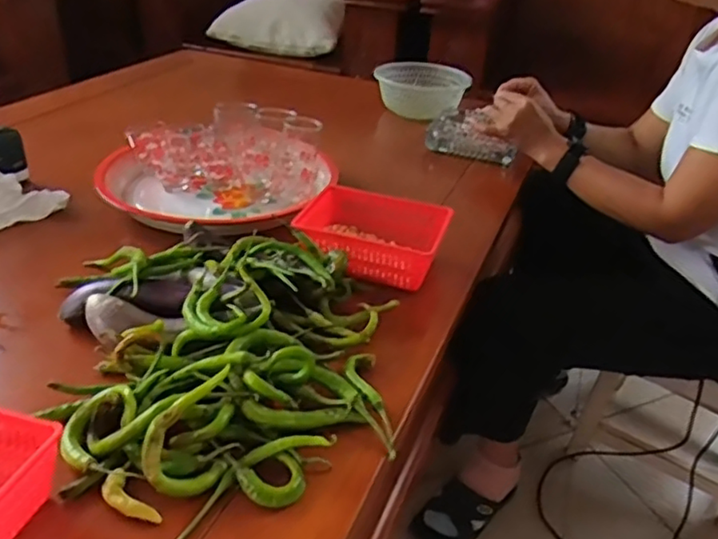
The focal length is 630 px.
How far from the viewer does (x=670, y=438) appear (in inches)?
52.74

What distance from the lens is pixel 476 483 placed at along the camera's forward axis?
1089mm

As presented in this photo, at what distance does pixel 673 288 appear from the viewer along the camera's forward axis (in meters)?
0.954

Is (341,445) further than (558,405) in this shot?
No

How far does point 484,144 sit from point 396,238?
0.346 m

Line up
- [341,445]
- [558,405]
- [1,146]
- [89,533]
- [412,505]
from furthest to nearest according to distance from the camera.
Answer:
[558,405] → [412,505] → [1,146] → [341,445] → [89,533]

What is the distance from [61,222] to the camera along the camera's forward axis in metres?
0.781

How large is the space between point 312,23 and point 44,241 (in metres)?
1.457

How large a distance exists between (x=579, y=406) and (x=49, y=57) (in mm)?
1730

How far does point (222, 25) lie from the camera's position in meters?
2.025

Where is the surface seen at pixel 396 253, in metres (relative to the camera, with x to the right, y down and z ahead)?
(0.039, -0.017, 0.646)

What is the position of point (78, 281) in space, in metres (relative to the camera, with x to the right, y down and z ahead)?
(-0.286, 0.012, 0.640)

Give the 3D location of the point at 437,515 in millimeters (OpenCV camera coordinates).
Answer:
(133, 415, 1058)

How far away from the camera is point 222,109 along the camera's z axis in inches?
35.99

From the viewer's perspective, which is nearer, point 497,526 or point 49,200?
point 49,200

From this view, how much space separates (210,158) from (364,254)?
0.318 meters

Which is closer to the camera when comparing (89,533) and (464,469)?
(89,533)

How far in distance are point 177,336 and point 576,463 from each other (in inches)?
36.54

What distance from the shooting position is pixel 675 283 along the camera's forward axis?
950 mm

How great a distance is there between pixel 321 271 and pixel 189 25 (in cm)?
173.2

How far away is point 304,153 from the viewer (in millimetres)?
864

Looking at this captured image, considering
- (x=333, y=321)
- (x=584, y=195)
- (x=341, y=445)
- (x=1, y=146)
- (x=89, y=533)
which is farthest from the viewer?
(x=584, y=195)

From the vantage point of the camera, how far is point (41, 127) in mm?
1091
